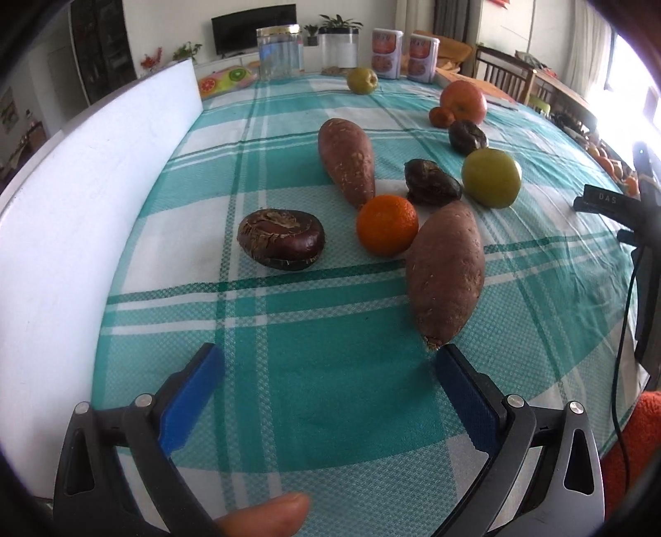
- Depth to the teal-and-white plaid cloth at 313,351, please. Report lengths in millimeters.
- 112 millimeters
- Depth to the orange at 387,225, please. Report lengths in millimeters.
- 125 millimeters
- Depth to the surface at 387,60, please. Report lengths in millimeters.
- 372 millimeters
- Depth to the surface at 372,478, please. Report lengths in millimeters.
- 79 millimeters
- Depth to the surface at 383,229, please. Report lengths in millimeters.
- 126 millimeters
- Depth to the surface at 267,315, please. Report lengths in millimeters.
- 123 millimeters
